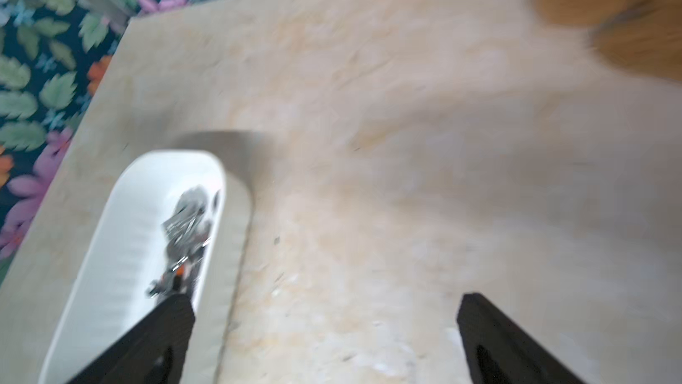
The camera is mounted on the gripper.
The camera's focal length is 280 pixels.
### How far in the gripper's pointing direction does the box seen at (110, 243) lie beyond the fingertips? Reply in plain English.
Still 7.0 inches.

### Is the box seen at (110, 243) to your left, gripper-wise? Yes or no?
Yes.

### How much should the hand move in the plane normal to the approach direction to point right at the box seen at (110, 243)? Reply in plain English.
Move 8.9 inches to the left and 5.6 inches down.

